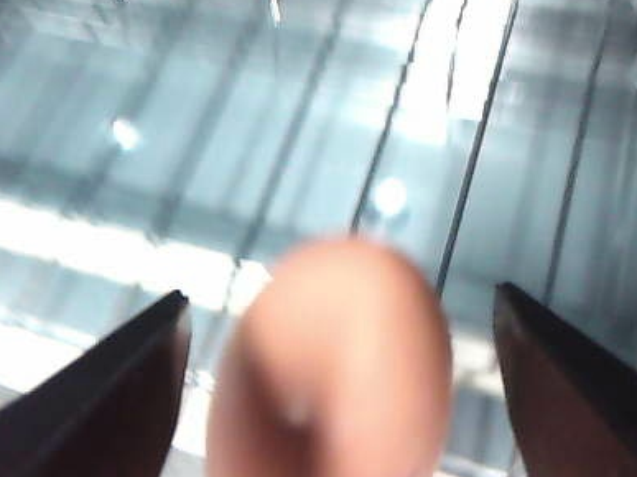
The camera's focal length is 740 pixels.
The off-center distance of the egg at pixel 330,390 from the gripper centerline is 0.3 cm to the left.
